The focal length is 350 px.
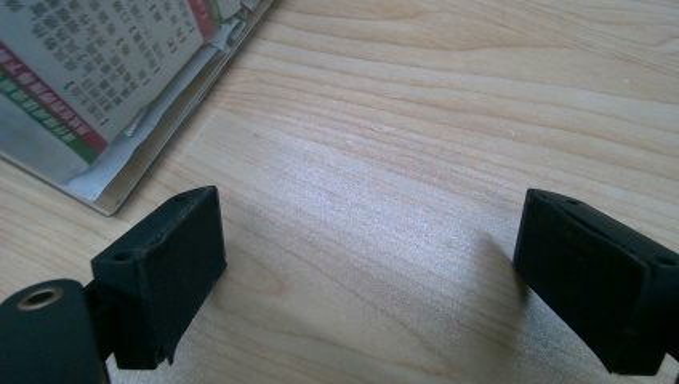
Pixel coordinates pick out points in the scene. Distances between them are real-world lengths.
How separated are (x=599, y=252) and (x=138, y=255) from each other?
0.275ft

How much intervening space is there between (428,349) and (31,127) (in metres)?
0.108

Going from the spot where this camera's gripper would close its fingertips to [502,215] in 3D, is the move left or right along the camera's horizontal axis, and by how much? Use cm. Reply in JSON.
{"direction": "right", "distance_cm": 4.2}

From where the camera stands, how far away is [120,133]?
94 millimetres

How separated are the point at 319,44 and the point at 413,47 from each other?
0.038m

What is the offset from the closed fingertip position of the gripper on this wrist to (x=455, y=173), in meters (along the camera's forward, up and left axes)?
(0.002, 0.012, -0.029)

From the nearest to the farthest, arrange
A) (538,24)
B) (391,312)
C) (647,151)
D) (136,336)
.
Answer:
1. (136,336)
2. (391,312)
3. (647,151)
4. (538,24)

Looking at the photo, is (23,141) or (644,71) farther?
(644,71)

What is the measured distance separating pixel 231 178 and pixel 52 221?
54mm

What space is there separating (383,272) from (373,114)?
0.186ft

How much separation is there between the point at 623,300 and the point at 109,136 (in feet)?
0.394

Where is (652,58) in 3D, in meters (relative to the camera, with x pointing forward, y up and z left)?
(0.140, 0.054, -0.127)

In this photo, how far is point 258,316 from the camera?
3.69 inches

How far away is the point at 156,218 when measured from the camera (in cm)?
7.2

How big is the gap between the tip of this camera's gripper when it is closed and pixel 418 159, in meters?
0.025

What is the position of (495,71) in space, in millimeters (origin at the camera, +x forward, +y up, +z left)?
(135, 47, -61)

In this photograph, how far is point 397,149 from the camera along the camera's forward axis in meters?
0.118

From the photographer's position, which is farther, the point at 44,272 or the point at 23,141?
the point at 44,272

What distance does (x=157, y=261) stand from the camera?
6.3cm

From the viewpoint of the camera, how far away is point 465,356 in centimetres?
9.0

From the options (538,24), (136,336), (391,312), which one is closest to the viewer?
(136,336)

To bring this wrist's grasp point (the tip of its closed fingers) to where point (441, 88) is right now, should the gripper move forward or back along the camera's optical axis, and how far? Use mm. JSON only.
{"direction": "forward", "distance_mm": 18}

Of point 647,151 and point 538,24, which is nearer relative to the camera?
point 647,151

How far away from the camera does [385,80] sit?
13.2 cm

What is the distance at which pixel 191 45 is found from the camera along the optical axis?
0.106m

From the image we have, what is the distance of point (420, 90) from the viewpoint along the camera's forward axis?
0.426 ft

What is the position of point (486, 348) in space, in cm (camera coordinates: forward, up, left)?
(9.1, -4.1, -3.9)
